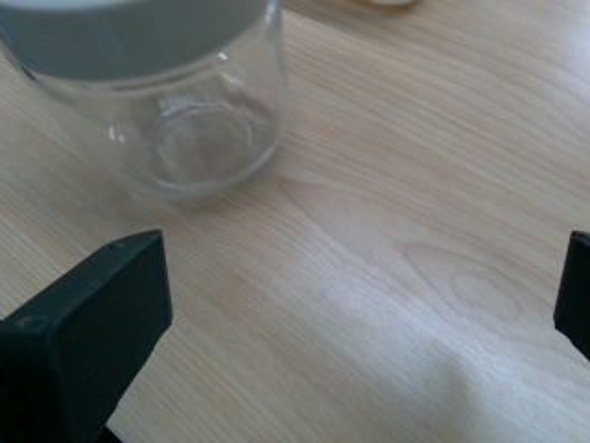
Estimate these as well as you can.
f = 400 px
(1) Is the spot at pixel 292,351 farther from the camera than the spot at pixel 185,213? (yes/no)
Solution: no
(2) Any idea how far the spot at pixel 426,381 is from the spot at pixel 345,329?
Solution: 3.0 cm
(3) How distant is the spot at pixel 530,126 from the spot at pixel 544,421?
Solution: 12.0 cm
